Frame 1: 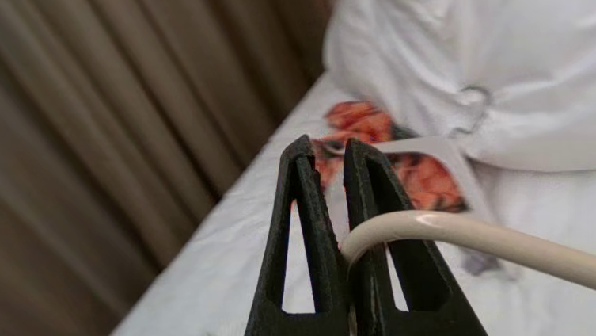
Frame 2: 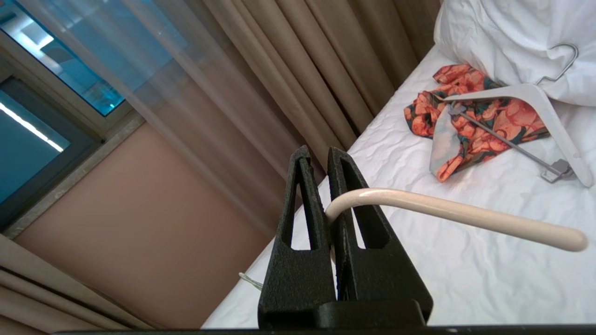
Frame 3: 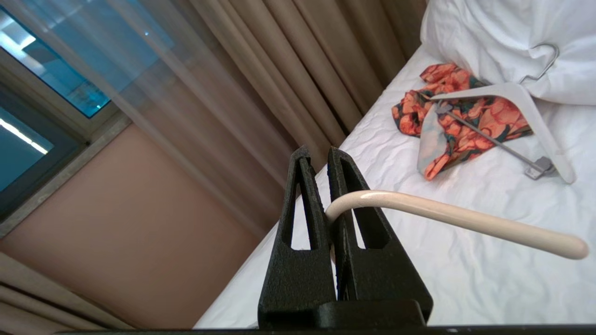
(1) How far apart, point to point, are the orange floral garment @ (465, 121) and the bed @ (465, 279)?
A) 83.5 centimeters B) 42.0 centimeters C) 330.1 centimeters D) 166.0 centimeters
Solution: B
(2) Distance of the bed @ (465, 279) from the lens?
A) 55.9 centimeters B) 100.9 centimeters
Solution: A
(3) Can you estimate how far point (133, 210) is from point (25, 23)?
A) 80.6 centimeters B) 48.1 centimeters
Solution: A
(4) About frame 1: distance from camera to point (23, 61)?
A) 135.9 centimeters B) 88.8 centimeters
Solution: A
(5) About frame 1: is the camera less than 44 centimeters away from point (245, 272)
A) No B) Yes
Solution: A
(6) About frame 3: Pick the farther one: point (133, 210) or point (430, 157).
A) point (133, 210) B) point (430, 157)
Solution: A
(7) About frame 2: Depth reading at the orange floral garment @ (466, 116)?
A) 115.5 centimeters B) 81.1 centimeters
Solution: B
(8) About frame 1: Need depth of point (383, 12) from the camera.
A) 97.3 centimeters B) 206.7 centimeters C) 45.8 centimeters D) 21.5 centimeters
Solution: A
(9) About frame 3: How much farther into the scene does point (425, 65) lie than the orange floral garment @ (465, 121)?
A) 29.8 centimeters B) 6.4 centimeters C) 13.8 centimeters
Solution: A
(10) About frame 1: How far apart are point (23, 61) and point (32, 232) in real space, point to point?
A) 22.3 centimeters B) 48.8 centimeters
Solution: B
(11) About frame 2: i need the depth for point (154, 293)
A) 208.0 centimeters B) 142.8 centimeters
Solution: B
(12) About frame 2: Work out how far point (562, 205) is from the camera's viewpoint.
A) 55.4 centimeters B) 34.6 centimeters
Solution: A
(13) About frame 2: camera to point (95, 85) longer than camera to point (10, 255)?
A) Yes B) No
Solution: A
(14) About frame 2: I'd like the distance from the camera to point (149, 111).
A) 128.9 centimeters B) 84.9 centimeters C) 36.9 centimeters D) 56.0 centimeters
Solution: A
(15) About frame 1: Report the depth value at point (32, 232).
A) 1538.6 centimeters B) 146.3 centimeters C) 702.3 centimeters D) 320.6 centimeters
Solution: B
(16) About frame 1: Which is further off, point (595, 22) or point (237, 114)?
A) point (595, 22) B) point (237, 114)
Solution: B
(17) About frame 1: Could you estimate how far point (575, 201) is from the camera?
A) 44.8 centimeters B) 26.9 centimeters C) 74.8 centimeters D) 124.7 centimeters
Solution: C
